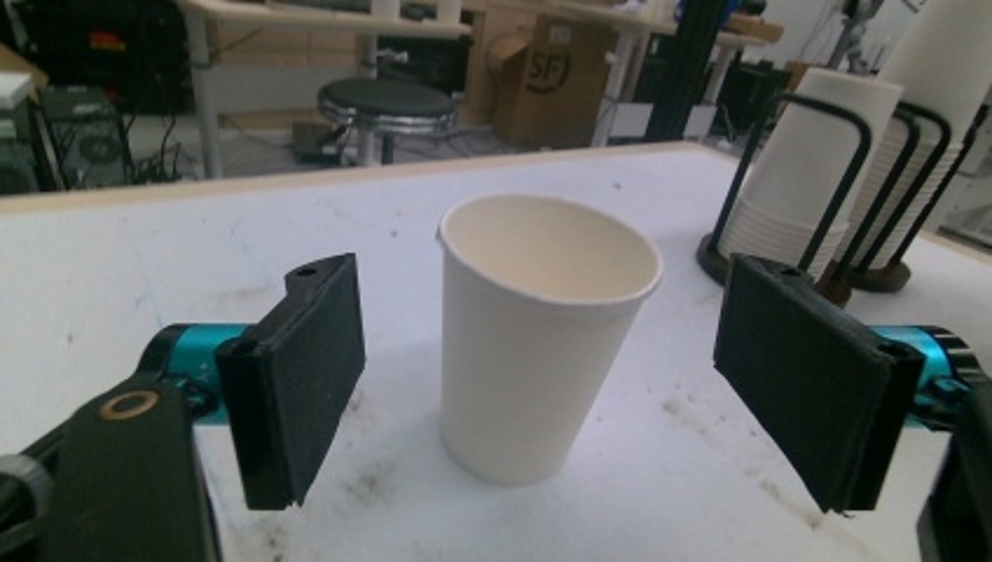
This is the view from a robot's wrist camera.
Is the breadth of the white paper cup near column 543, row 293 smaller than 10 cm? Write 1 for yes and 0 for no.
1

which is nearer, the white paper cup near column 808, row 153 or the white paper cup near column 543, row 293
the white paper cup near column 543, row 293

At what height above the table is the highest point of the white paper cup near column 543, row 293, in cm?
approximately 9.2 cm

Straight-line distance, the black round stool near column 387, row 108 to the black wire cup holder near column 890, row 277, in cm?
approximately 95.2 cm

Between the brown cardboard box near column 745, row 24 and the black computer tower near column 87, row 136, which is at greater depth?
the brown cardboard box

